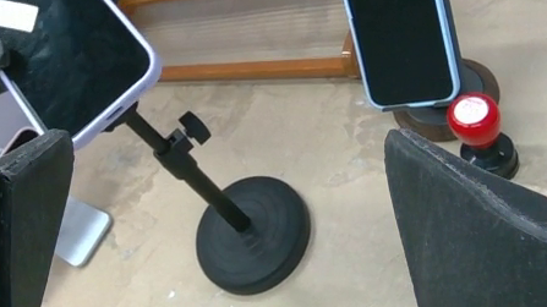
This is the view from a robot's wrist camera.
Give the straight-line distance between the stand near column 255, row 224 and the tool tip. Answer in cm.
It measures 35 centimeters.
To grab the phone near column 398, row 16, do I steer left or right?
My answer: right.
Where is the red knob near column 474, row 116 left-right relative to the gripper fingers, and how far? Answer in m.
Should be 0.17 meters right.
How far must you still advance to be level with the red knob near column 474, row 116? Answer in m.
0.14 meters from the fingertips.
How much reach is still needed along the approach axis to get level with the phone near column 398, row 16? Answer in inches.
Around 9 inches forward.
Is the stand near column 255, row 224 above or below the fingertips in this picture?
The stand near column 255, row 224 appears below the fingertips in the picture.
